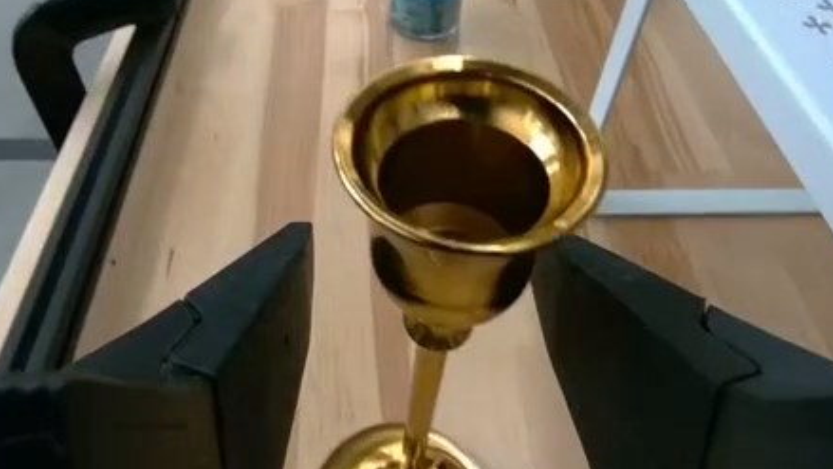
[request] Tell me the distance between the camera and the gold candle stick holder at (469, 192).
[reply] About 9.5 cm.
[request] Where do I need to move, side to side and up and down, to be pointing at the gold candle stick holder at (469, 192)?
[reply] Right: 0.5 cm, then up: 1.8 cm.
